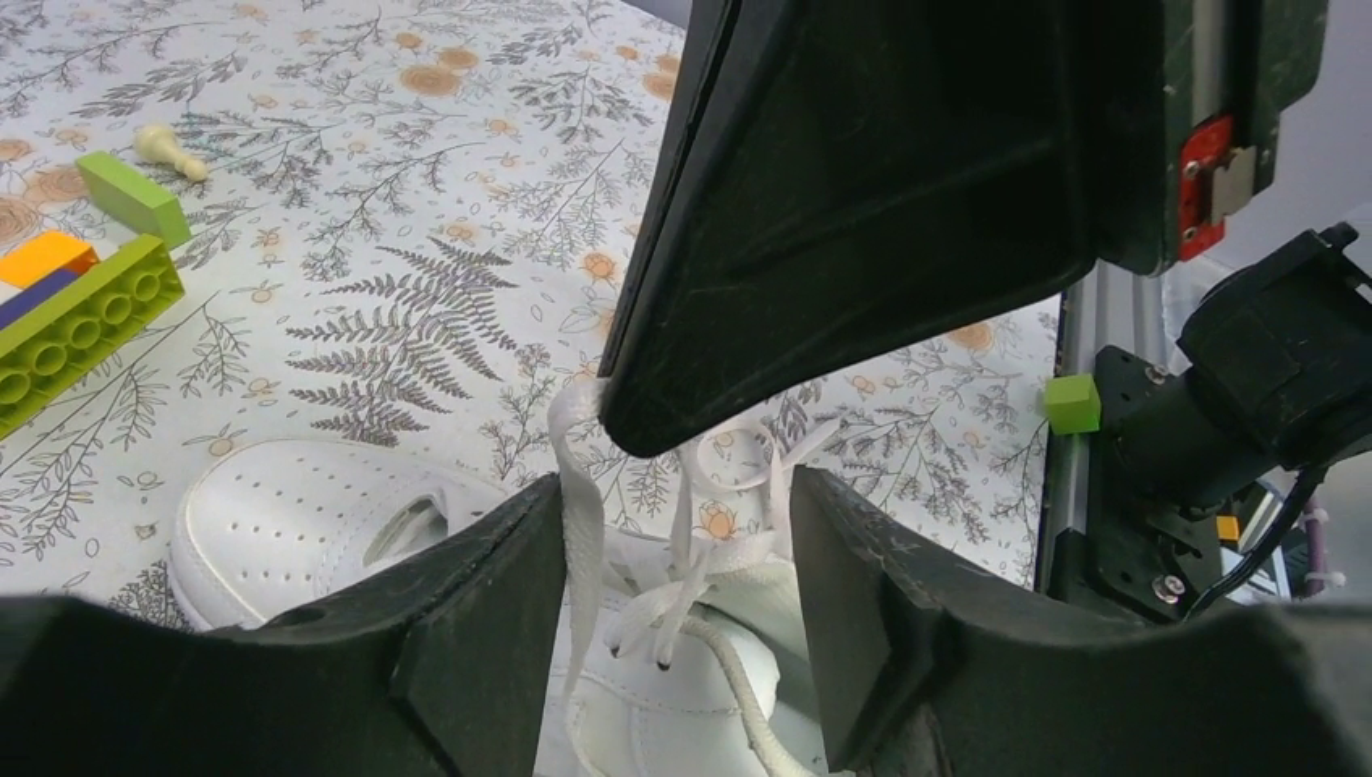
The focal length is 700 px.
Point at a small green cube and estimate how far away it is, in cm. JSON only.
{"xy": [1070, 392], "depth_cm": 41.3}
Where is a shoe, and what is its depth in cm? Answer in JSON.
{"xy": [306, 510], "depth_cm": 21.5}
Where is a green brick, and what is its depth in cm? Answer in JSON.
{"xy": [130, 198], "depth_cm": 32.4}
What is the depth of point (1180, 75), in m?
0.082
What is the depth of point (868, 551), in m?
0.094
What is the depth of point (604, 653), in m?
0.173
